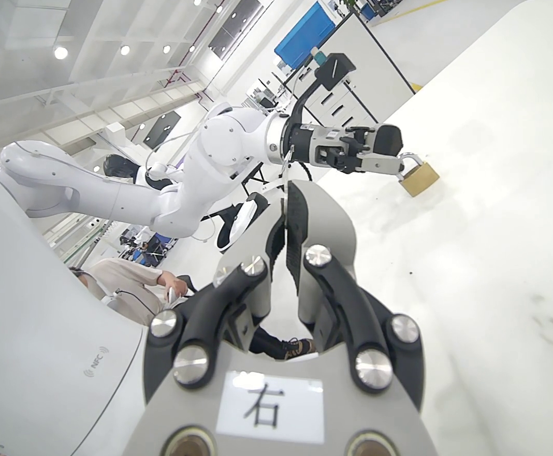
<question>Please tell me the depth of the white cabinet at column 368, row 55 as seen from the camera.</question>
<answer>The distance from the camera to the white cabinet at column 368, row 55 is 166.6 centimeters.</answer>
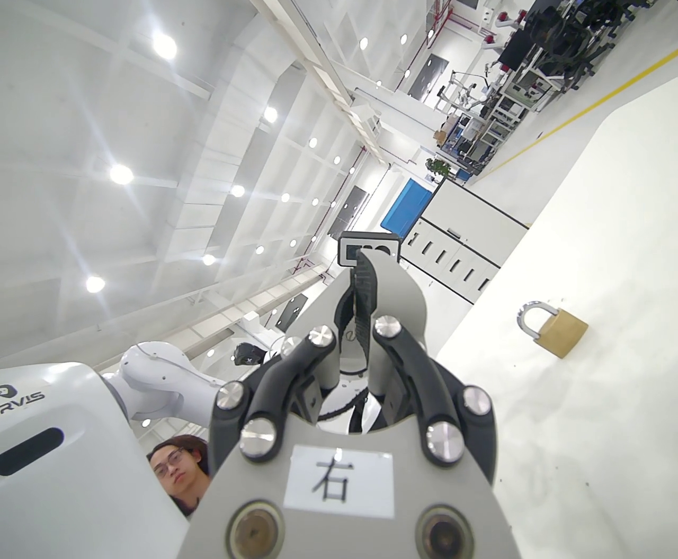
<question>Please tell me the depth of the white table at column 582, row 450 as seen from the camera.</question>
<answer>The distance from the camera to the white table at column 582, row 450 is 17.4 centimeters.</answer>
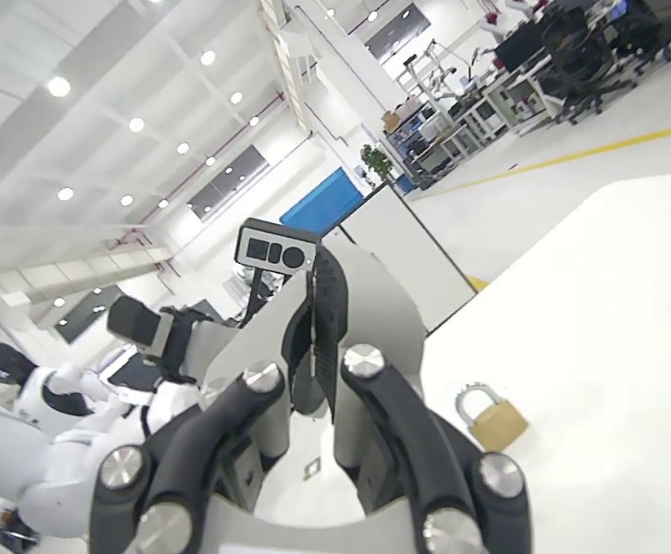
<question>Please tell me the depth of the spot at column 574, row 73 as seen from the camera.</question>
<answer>The distance from the camera to the spot at column 574, row 73 is 388.3 centimeters.</answer>
